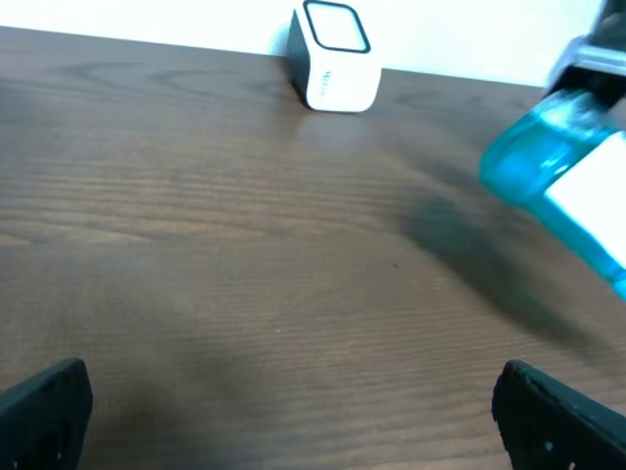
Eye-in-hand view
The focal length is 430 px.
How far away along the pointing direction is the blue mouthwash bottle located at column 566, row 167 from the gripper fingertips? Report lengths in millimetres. around 146 millimetres
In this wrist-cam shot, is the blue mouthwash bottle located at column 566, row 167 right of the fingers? yes
